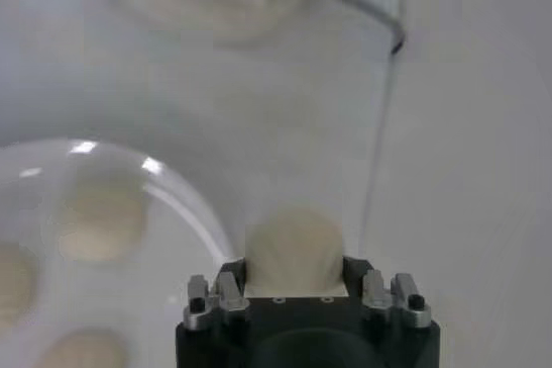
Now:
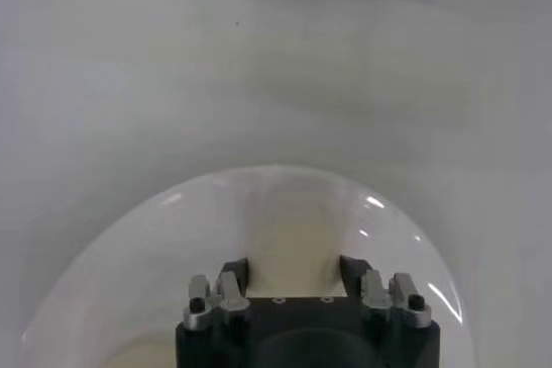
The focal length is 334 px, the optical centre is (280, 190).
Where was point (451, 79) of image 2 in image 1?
[263, 111]
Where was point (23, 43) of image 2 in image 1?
out of view
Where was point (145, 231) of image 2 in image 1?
[2, 166]
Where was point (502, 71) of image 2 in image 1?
[302, 113]
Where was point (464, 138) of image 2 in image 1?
[265, 152]
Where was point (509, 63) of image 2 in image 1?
[308, 109]
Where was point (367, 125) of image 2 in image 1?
[193, 129]
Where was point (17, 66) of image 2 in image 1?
out of view
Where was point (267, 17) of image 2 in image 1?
[131, 42]
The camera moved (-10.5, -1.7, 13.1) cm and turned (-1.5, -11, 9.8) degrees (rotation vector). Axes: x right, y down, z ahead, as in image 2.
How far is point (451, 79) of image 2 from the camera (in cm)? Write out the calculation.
Match in image 1: (263, 111)
Lens distortion: small
With the camera's turn undone = (263, 111) rotated by (1.5, 11, -9.8) degrees = (313, 100)
Shift in x = 313 - 451 = -138 px
Pixels from centre = 313 - 280 = 33 px
Depth = (focal length * move right - pixels from centre * move ahead) / shift = (334 * (-10.5) - 33 * 13.1) / (-138) = (-3507 - 432.3) / (-138) = -3939.3 / (-138) = 28.5 cm
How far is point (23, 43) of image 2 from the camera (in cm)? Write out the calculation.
Match in image 1: out of view, so can't triangulate
Depth by eye ≈ 20.7 cm
